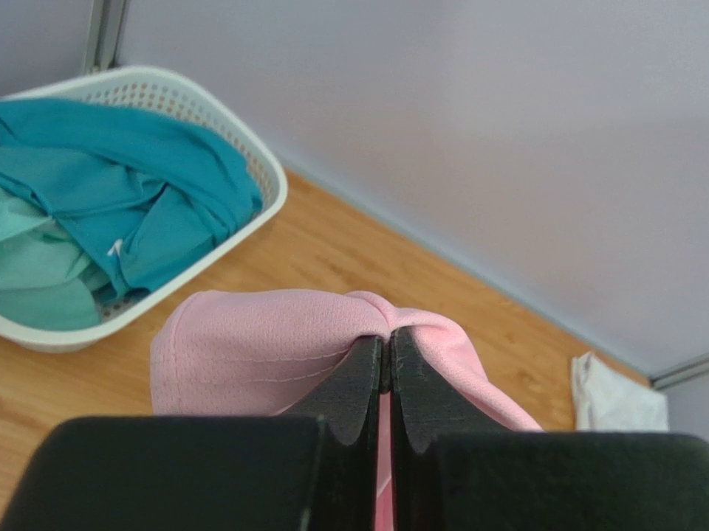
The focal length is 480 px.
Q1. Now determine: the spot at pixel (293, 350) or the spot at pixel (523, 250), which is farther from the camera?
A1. spot at pixel (523, 250)

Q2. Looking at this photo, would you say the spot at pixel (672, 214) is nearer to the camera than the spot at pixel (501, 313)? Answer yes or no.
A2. Yes

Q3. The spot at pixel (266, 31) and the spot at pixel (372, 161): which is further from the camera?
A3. spot at pixel (372, 161)

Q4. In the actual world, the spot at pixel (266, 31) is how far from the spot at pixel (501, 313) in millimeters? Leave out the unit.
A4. 575

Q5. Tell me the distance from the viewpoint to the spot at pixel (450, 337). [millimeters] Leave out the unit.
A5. 149

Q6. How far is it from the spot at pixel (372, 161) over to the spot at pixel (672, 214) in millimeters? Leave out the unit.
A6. 469

